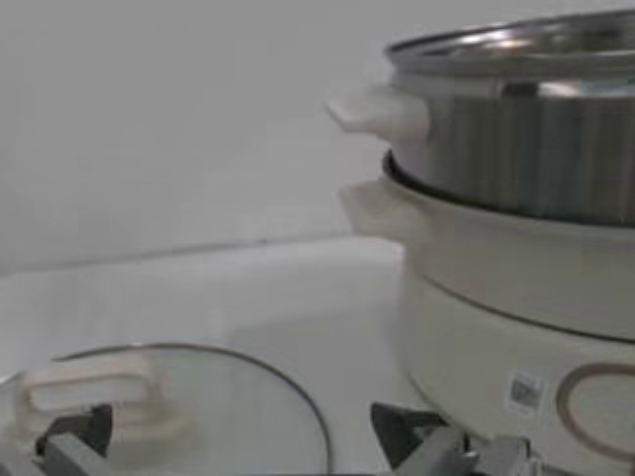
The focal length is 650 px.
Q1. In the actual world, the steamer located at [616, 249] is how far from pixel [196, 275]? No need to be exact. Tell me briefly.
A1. It's about 0.44 m.

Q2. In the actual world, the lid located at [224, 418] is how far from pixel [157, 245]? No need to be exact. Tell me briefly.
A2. It's about 0.34 m.

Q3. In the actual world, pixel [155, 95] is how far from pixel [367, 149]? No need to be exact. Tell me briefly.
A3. It's about 0.23 m.

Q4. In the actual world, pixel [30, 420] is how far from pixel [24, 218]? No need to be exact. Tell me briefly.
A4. It's about 0.39 m.

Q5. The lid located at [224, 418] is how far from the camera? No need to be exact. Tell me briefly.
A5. I'd say 0.42 m.

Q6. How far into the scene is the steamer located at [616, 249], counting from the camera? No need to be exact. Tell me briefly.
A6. About 0.30 m from the camera.

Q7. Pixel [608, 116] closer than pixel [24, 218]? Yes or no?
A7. Yes.

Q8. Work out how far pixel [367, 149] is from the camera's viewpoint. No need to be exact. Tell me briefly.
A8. It's 0.72 m away.

